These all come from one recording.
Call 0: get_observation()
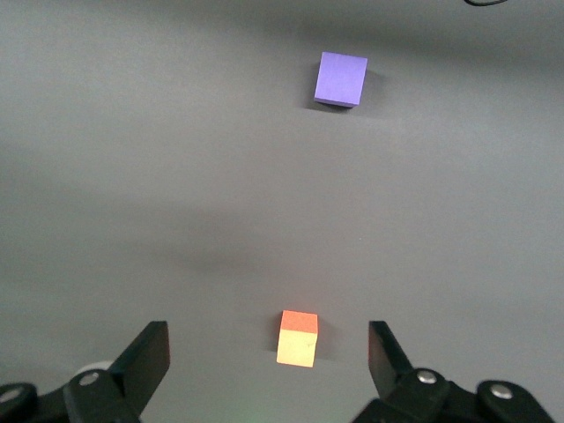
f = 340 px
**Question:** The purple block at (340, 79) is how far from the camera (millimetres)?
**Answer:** ~460 millimetres

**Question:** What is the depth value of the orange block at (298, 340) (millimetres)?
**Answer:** ~548 millimetres

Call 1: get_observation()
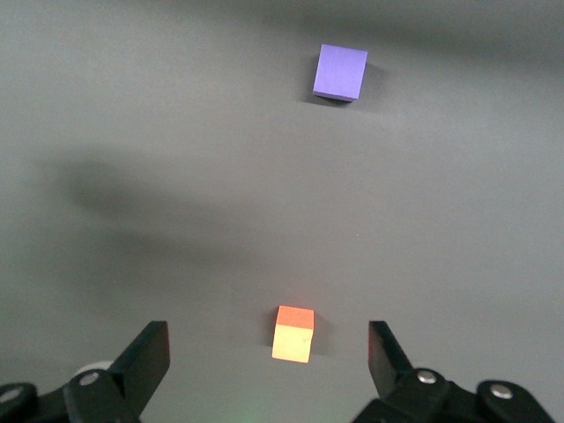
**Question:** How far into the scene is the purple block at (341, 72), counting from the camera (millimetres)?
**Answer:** ~452 millimetres

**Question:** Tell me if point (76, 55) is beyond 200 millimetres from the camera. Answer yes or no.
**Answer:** yes

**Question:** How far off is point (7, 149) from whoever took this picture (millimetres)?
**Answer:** ~571 millimetres

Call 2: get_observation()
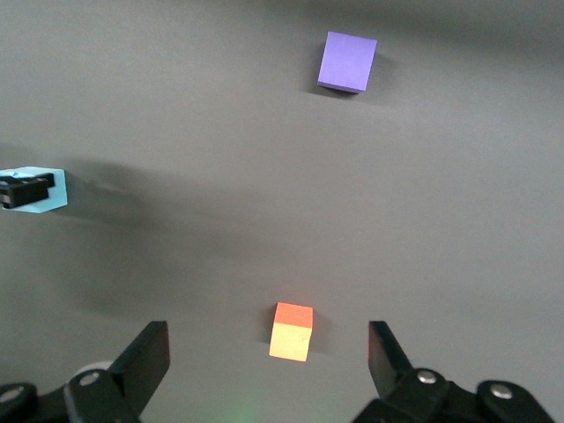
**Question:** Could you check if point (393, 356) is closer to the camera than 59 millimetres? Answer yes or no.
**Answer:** no

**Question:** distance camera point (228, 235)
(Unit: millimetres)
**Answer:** ~561 millimetres

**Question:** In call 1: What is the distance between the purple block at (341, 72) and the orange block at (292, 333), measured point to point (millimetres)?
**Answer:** ~396 millimetres

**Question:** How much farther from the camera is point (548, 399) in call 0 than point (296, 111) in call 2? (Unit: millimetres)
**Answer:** 100 millimetres

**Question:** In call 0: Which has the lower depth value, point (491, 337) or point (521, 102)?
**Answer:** point (521, 102)

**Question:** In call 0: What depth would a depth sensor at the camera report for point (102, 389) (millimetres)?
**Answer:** ~105 millimetres

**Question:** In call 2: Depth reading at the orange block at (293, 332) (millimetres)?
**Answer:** ~532 millimetres

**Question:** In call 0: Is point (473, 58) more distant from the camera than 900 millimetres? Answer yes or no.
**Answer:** no

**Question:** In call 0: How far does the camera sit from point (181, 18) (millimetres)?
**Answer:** ~511 millimetres

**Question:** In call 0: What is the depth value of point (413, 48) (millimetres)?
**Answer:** ~497 millimetres

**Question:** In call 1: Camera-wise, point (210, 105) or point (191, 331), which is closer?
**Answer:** point (210, 105)

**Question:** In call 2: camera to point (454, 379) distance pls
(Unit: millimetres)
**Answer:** ~598 millimetres

